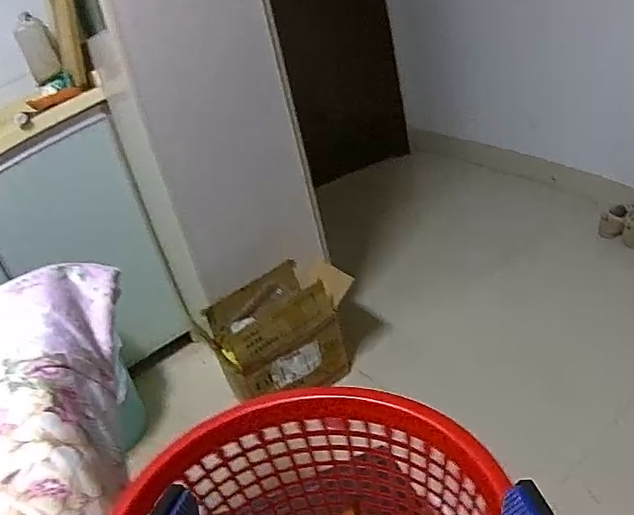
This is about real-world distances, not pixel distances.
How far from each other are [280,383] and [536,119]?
4.706 ft

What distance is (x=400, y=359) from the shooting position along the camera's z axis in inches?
49.61

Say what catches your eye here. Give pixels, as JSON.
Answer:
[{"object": "red mesh basket", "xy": [321, 408]}]

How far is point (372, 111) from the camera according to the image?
2335 millimetres

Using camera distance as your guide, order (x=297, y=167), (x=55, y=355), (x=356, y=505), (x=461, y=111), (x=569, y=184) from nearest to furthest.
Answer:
(x=356, y=505)
(x=55, y=355)
(x=297, y=167)
(x=569, y=184)
(x=461, y=111)

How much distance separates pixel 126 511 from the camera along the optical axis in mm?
234

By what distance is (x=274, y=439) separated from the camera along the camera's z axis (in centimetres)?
28.7

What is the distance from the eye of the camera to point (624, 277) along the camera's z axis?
4.392 ft

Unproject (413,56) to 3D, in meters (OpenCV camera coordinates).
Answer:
(0.415, -0.921, 2.240)

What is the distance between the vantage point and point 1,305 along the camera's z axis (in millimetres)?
455

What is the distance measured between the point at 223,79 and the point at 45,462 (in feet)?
2.941

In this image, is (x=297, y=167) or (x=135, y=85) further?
(x=297, y=167)

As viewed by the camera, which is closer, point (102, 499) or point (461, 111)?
point (102, 499)

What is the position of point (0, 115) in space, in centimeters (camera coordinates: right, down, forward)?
(-99.5, -49.6, 142.4)

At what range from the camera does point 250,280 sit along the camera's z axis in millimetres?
1214

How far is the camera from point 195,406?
1.261 m

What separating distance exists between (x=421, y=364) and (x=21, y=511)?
3.583 ft

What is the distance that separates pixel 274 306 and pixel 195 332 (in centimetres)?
45.8
